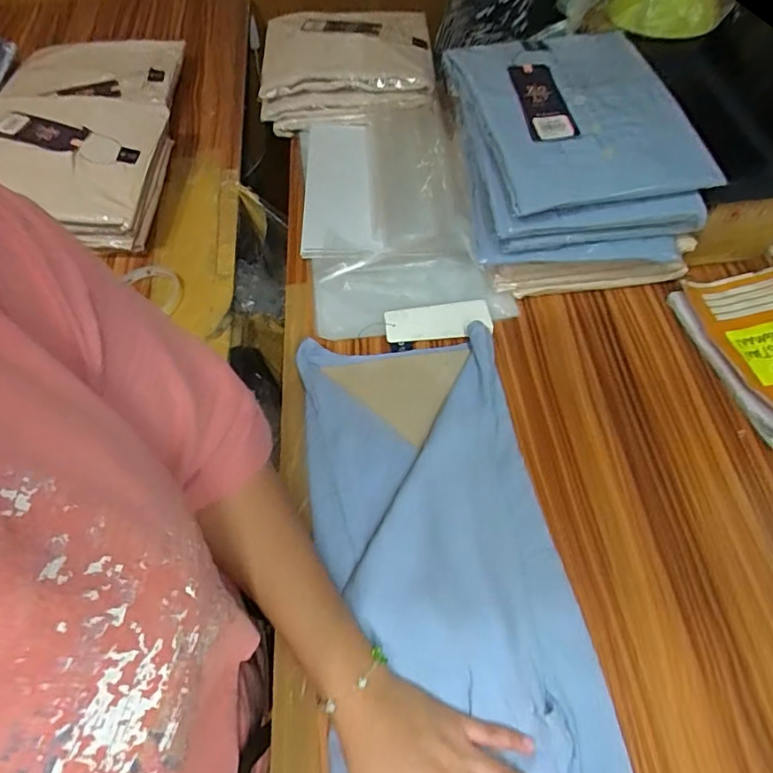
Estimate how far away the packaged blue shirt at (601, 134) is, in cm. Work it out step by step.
Edges: (444, 56), (725, 183)
Real span ~ 31.6 cm
Span in the image = sqrt((725 - 444)**2 + (183 - 56)**2) = 308 px
Focal length ~ 520 px
Depth = focal length * real span / span in the image = 520 * 31.6 / 308 = 53.4 cm
